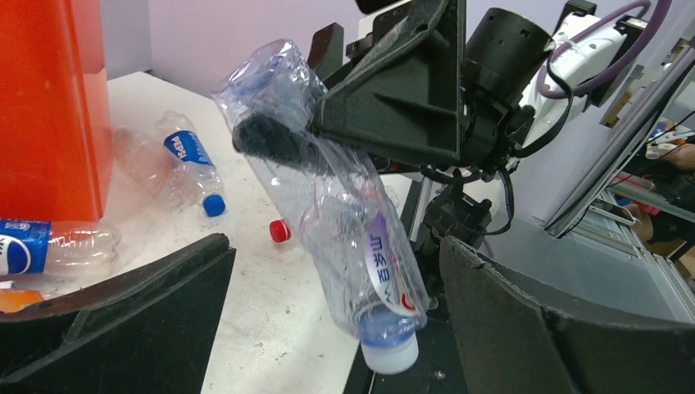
Can you see whether the spot at pixel (177, 268) or the spot at pixel (18, 182) is farther from the camera? The spot at pixel (18, 182).
From the camera, how far is the spot at pixel (357, 88), in metres? 0.148 metres.
How far would I have to move to get from the spot at pixel (217, 280) to the spot at pixel (261, 70) in a straight line, in metres? 0.086 metres.
Roughly how far is the spot at pixel (357, 88) from the spot at pixel (177, 268) in the actual scene, in metres? 0.097 metres.
